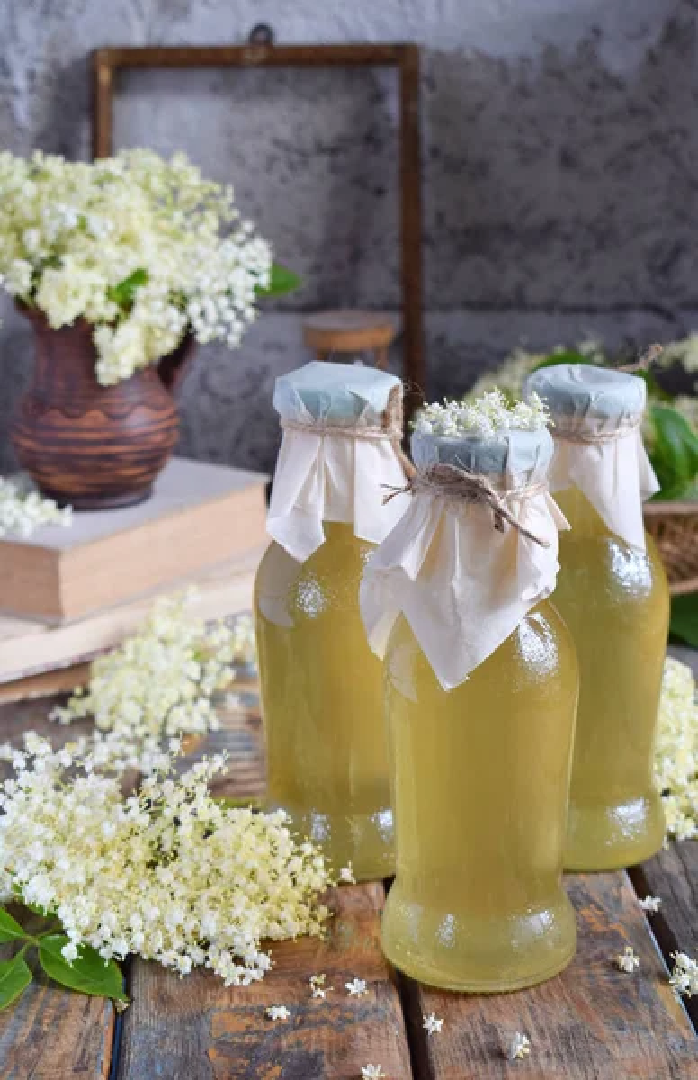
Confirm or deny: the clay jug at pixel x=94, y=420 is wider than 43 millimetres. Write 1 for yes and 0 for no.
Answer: 1
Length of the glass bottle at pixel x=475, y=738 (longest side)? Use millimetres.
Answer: 186 millimetres.
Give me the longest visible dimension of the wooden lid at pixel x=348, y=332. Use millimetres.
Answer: 53 millimetres.
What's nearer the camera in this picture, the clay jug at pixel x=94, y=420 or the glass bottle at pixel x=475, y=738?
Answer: The glass bottle.
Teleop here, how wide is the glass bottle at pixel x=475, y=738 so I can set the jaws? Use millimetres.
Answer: 63 millimetres.
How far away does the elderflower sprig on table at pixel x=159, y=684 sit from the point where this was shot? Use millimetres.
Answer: 978 millimetres.
